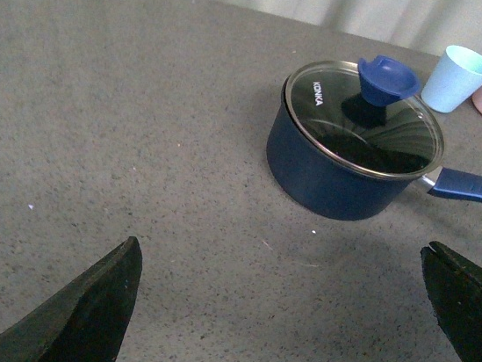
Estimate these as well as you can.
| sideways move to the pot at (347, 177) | Right: 8.1 cm. |
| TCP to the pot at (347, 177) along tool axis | 19.2 cm. |
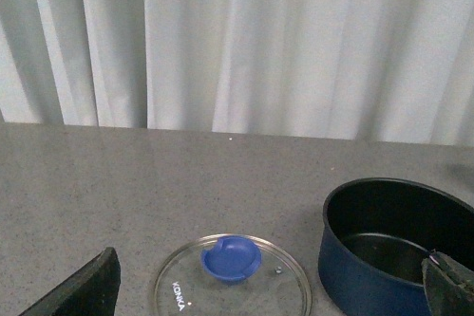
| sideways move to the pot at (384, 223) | Right: 18.1 cm. |
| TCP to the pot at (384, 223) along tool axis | 30.6 cm. |
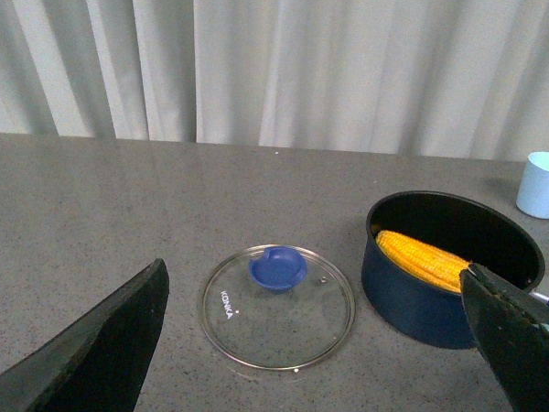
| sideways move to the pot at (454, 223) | Right: 20.9 cm. |
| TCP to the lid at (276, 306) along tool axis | 20.8 cm. |
